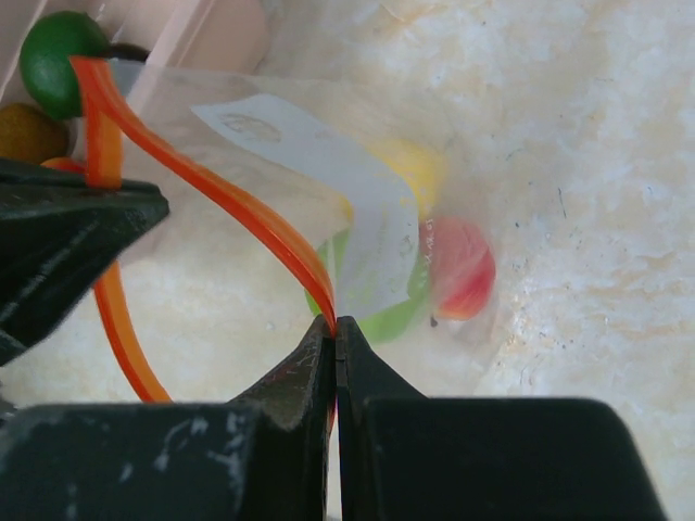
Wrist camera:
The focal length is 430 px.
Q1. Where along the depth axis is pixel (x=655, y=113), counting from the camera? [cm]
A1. In this image, the depth of pixel (x=655, y=113) is roughly 32.7 cm.

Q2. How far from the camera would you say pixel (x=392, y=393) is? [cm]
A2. Pixel (x=392, y=393) lies at roughly 8.1 cm from the camera.

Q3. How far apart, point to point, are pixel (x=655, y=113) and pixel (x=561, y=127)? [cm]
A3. The distance of pixel (x=655, y=113) from pixel (x=561, y=127) is about 6.9 cm.

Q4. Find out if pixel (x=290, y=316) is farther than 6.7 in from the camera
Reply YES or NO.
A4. YES

